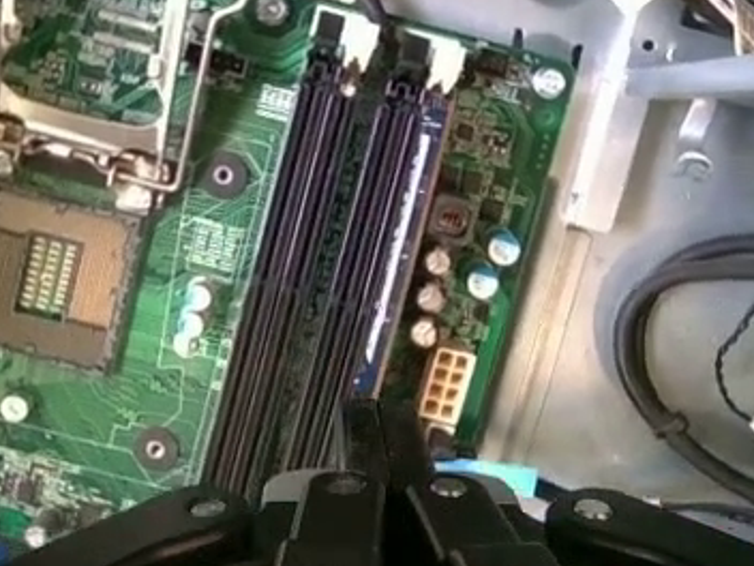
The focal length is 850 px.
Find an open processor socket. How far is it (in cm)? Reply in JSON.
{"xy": [69, 273], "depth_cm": 21.9}
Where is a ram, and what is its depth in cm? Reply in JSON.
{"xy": [408, 241], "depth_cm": 20.2}
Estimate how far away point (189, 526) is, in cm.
10.4
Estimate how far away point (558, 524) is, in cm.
10.6
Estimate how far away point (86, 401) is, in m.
0.223
